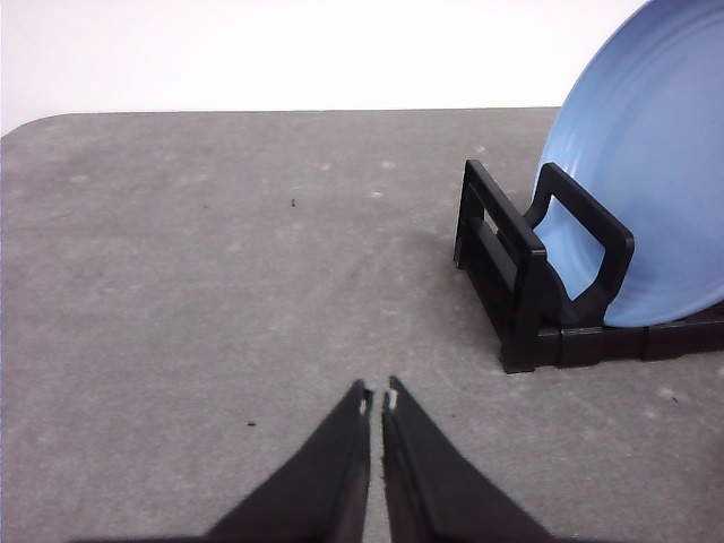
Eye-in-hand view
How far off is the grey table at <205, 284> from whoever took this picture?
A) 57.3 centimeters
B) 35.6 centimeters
B) 35.6 centimeters
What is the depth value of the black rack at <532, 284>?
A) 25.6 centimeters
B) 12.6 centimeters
A) 25.6 centimeters
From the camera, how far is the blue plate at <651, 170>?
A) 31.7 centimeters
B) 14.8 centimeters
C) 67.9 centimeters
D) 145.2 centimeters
A) 31.7 centimeters
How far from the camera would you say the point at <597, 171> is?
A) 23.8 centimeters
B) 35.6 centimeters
B) 35.6 centimeters
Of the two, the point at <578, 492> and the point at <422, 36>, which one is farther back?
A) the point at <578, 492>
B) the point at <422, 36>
B) the point at <422, 36>
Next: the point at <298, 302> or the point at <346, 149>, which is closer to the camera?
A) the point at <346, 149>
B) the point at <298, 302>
B) the point at <298, 302>
